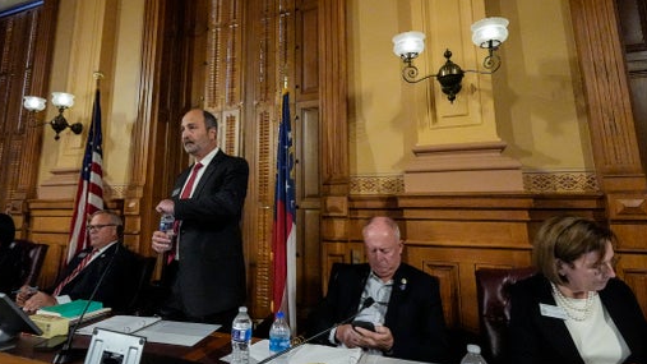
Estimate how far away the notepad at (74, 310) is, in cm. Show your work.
Opposite edges: (39, 313), (98, 301)
Real span ≈ 28.8 cm
Span in pixels = √((98 − 39)² + (313 − 301)²) = 60 px
Focal length ≈ 350 px
Depth = focal length × real span / span in pixels = 350 × 28.8 / 60 = 168.0 cm
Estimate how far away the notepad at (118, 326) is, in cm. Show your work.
Opposite edges: (77, 331), (160, 319)
Real span ≈ 37.5 cm
Span in pixels = √((160 − 77)² + (331 − 319)²) = 84 px
Depth = focal length × real span / span in pixels = 350 × 37.5 / 84 = 156.2 cm
